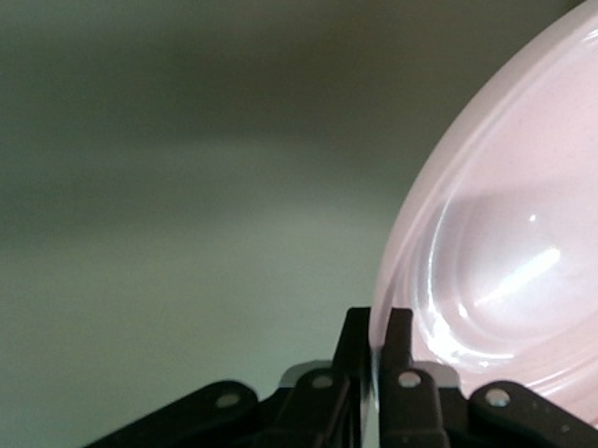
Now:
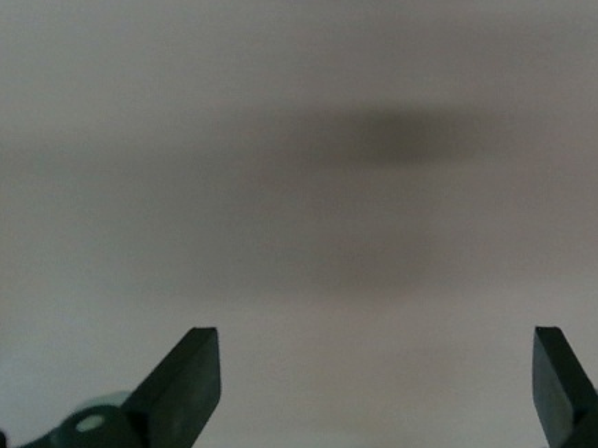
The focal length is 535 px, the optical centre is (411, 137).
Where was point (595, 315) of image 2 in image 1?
[307, 250]
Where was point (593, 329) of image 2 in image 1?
[307, 265]
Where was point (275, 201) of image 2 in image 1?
out of view
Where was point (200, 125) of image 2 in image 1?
out of view
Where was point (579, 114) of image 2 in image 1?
[231, 14]
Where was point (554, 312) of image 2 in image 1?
[257, 252]
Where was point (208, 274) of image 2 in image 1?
out of view
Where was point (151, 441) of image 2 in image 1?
on the gripper
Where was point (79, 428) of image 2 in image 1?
on the gripper
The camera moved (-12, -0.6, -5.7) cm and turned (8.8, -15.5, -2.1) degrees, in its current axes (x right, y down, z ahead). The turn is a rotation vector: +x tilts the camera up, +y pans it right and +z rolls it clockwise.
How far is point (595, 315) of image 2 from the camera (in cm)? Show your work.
Same point in image 1: (307, 250)
Lens distortion: small
Corrected for the turn = (307, 250) rotated by (-8.8, 15.5, 2.1) degrees = (446, 336)
Shift in x = 446 - 595 = -149 px
Pixels from centre = 446 - 411 = 35 px
Depth = (focal length * move right - pixels from centre * move ahead) / shift = (535 * (-12) - 35 * (-5.7)) / (-149) = (-6420 - (-199.5)) / (-149) = -6220.5 / (-149) = 41.7 cm
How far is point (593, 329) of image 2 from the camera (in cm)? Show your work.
Same point in image 1: (307, 265)
Lens distortion: small
Corrected for the turn = (307, 265) rotated by (-8.8, 15.5, 2.1) degrees = (446, 352)
Shift in x = 446 - 593 = -147 px
Pixels from centre = 446 - 411 = 35 px
Depth = (focal length * move right - pixels from centre * move ahead) / shift = (535 * (-12) - 35 * (-5.7)) / (-147) = (-6420 - (-199.5)) / (-147) = -6220.5 / (-147) = 42.3 cm
